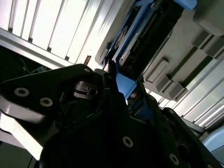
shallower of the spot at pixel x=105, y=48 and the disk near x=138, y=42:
The disk near x=138, y=42
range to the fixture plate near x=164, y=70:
11 inches
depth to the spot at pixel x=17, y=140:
3 inches
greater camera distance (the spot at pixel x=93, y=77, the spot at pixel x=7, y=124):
The spot at pixel x=93, y=77
